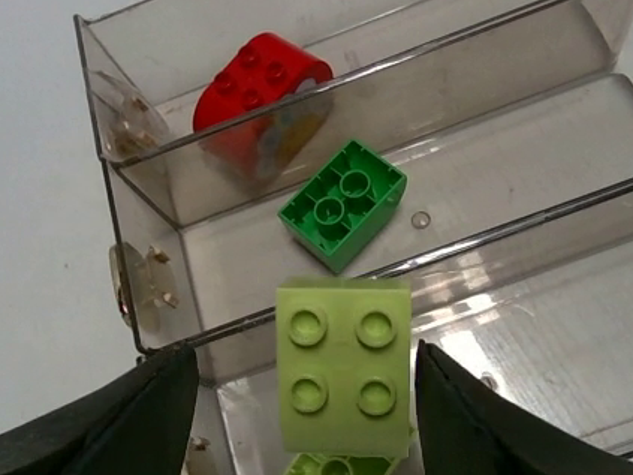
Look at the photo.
closer: the red lego at (259,96) or the yellow-green lego at (344,367) = The yellow-green lego.
the spot at (298,345) depth from viewpoint = 140 mm.
camera range to the spot at (144,33) = 278 mm.
direct distance the spot at (2,32)–the spot at (476,120) = 290 mm.
the spot at (12,258) depth from viewpoint = 303 mm.
distance from camera to the spot at (2,32) = 370 mm.
depth reading for the spot at (8,283) = 297 mm.
depth at the spot at (497,101) = 269 mm.
